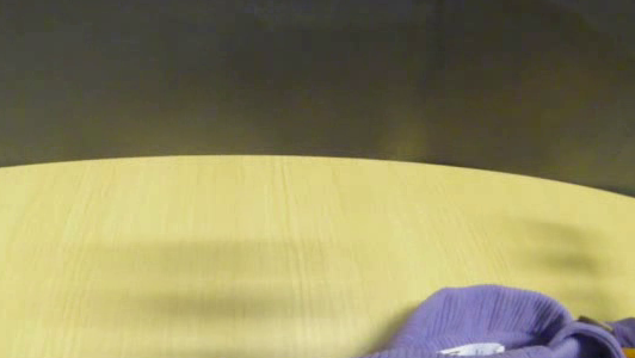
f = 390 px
Looking at this photo, is pixel (326,112) or pixel (93,16) farther from where the picture was taken?
Answer:
pixel (326,112)
Compute the depth difference, pixel (402,177) minus pixel (37,199). In metres, please. Just the number.
Answer:
0.085
I need to know: is pixel (392,177) nearer the camera than pixel (468,296) is? (yes/no)
Answer:
No
Estimate depth: pixel (215,107). In metres, please. Just the number.
Answer:
0.271
